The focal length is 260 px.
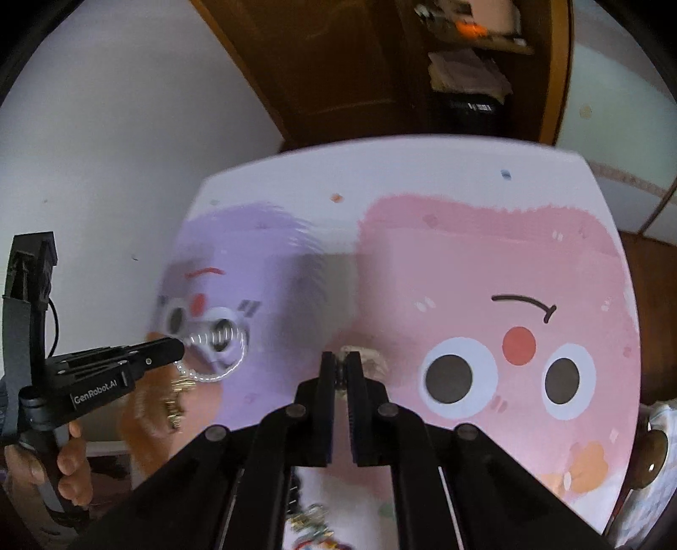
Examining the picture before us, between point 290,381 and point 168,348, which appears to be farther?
point 290,381

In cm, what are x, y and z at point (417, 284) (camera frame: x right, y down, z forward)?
(7.1, -0.6, 23.0)

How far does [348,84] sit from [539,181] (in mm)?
1248

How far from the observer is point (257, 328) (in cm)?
26.6

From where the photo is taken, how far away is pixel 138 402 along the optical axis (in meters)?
0.24

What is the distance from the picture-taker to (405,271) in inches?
9.37

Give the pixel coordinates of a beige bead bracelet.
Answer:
(364, 356)

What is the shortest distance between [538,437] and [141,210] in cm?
107.3

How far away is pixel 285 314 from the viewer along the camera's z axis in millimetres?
262

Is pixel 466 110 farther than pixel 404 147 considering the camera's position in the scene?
Yes

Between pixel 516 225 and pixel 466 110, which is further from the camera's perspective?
pixel 466 110

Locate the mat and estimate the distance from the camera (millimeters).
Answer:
(487, 262), 215 millimeters

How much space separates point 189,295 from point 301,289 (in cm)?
18.4

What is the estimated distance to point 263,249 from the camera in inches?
12.03

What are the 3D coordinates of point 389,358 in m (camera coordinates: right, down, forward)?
(0.042, 0.058, 0.214)

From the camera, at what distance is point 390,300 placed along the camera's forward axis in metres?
0.23

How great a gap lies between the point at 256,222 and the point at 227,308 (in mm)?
122

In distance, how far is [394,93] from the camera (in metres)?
1.03

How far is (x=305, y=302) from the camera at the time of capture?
0.853 ft
